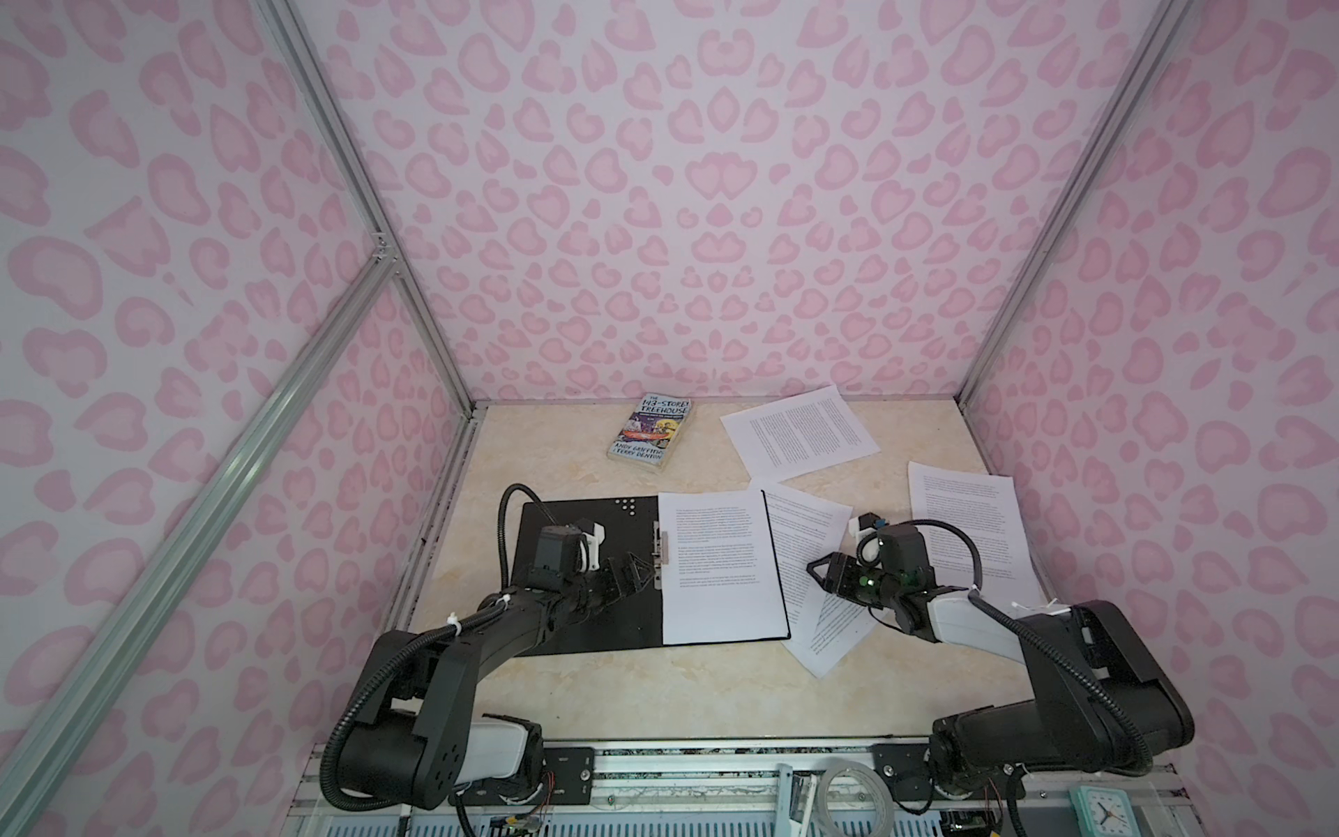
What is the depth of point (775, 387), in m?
1.253
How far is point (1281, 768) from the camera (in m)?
0.620
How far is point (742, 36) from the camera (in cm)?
75.1
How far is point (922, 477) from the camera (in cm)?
109.0
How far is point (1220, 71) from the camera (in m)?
0.662
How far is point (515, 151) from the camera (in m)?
0.858
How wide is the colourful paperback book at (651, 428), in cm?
13.9
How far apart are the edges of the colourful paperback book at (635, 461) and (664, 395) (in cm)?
18.6
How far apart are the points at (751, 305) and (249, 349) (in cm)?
82.8
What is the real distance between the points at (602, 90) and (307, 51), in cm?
40.7
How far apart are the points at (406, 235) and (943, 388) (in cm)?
119.8
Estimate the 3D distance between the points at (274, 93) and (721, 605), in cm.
100.2
